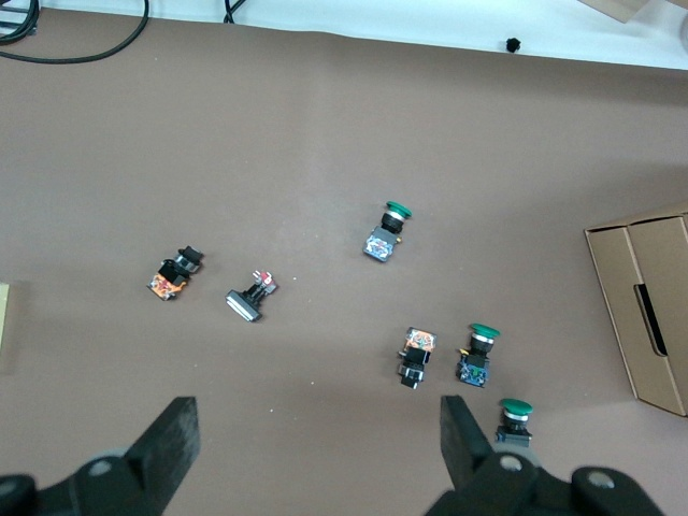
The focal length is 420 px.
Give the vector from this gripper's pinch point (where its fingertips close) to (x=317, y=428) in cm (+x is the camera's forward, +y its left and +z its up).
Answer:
(40.3, 2.9, -17.1)

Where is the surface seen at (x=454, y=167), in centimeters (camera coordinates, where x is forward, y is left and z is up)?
(58.3, -15.1, 13.0)

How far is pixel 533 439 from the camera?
56.1cm

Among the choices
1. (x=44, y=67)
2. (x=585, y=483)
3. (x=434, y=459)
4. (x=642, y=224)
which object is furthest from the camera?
(x=44, y=67)

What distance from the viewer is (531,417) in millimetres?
563

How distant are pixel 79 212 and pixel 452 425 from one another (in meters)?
0.627

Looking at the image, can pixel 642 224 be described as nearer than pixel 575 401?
Yes

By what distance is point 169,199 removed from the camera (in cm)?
58.6

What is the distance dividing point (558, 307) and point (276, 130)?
465 mm

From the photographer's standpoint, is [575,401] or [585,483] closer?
[585,483]

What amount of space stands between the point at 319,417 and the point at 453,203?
0.348 metres

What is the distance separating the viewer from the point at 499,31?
0.593 m

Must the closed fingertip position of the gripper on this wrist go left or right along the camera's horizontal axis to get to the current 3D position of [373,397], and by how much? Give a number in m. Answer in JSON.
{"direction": "right", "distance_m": 0.048}

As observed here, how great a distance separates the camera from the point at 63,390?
57.5 centimetres

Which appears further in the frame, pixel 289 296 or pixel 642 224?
pixel 289 296

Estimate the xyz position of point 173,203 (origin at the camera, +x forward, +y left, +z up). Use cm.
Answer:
(58.6, 24.4, 7.9)

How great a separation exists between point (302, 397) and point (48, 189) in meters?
0.466

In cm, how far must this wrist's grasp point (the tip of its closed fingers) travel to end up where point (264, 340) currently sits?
42.6

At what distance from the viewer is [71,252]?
1.916 feet

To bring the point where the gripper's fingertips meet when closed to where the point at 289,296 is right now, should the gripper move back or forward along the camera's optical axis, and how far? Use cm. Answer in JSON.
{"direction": "forward", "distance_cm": 41.3}

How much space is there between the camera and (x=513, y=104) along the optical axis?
0.587 m

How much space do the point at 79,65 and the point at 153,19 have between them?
0.126 m

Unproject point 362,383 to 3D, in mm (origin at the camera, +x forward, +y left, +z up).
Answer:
(569, -22, -169)

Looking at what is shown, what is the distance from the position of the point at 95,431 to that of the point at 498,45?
0.787 meters

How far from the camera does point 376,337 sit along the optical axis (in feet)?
1.877

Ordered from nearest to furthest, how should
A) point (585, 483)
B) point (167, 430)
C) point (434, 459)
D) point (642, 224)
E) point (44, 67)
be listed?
point (585, 483)
point (167, 430)
point (642, 224)
point (434, 459)
point (44, 67)

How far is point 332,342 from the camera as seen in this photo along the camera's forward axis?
573mm
